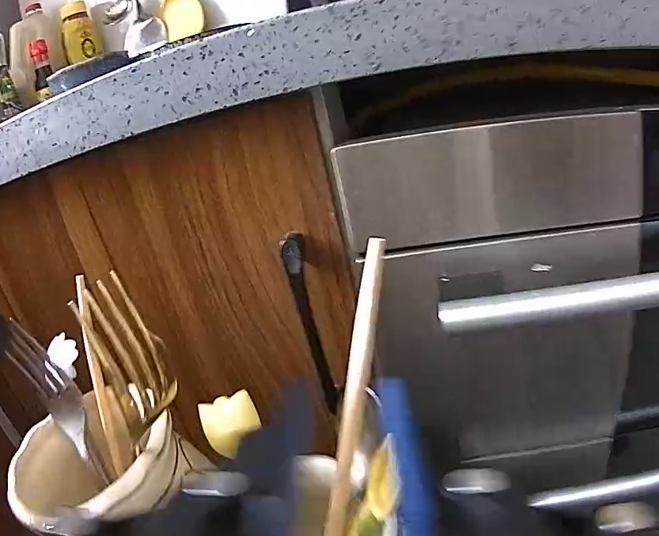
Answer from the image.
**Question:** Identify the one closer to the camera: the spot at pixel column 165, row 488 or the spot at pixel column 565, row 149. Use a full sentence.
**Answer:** Comparing the spot at pixel column 165, row 488 and the spot at pixel column 565, row 149, the smaller distance from the camera belongs to the spot at pixel column 165, row 488.

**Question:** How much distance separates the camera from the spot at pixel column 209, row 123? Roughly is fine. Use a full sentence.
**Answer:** From the look of it, the spot at pixel column 209, row 123 is 0.30 meters from the camera.

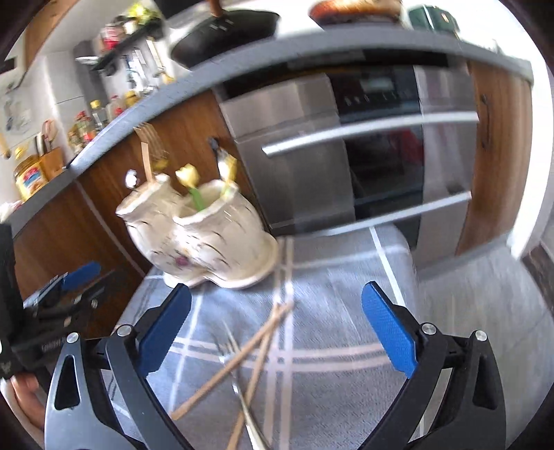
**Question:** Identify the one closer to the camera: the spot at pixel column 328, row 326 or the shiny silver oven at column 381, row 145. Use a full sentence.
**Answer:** Comparing the spot at pixel column 328, row 326 and the shiny silver oven at column 381, row 145, the smaller distance from the camera belongs to the spot at pixel column 328, row 326.

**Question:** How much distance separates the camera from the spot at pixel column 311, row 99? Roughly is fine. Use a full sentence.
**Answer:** From the look of it, the spot at pixel column 311, row 99 is 0.33 meters from the camera.

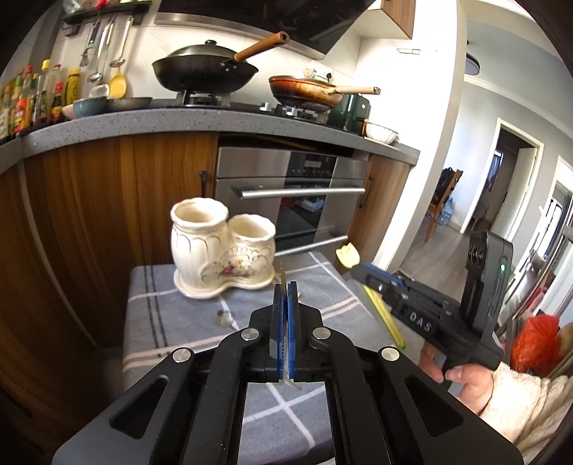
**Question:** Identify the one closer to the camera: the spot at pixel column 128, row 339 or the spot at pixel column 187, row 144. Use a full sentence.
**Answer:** Comparing the spot at pixel column 128, row 339 and the spot at pixel column 187, row 144, the smaller distance from the camera belongs to the spot at pixel column 128, row 339.

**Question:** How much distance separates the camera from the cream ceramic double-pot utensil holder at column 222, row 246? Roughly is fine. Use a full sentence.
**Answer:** From the look of it, the cream ceramic double-pot utensil holder at column 222, row 246 is 0.31 meters from the camera.

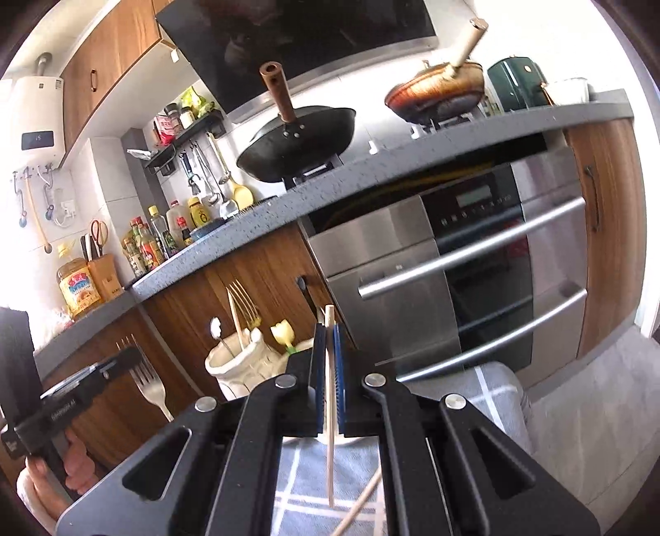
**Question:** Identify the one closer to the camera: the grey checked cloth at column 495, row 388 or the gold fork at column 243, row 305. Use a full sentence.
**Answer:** Comparing the grey checked cloth at column 495, row 388 and the gold fork at column 243, row 305, the smaller distance from the camera belongs to the grey checked cloth.

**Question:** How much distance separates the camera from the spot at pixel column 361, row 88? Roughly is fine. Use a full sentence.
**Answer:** From the look of it, the spot at pixel column 361, row 88 is 0.78 meters from the camera.

